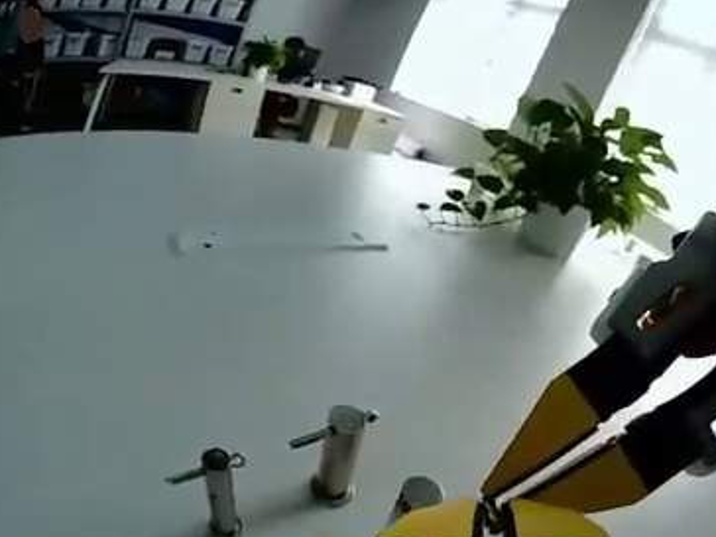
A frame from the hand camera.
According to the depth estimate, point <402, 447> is 0.273 m from the camera.
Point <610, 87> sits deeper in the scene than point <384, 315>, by 1.768 m.
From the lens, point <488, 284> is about 0.580 m away.
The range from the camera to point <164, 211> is 0.516 m.
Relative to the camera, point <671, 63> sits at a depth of 1.893 m.
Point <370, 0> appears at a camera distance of 4.786 m.
